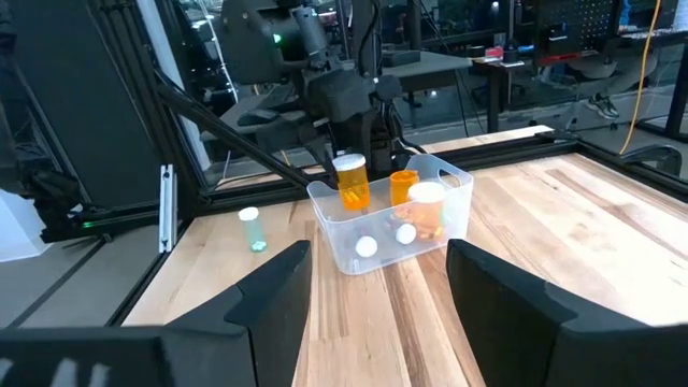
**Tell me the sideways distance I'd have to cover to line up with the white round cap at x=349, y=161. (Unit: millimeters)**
13 millimeters to the left.

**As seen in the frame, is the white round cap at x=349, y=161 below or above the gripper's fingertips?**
Above.

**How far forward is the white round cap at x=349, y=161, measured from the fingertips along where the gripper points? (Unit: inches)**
Around 13.1 inches.

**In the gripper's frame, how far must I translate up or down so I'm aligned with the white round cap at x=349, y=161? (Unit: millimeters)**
62 millimeters down.

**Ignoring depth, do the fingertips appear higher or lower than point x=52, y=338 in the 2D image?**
Higher.

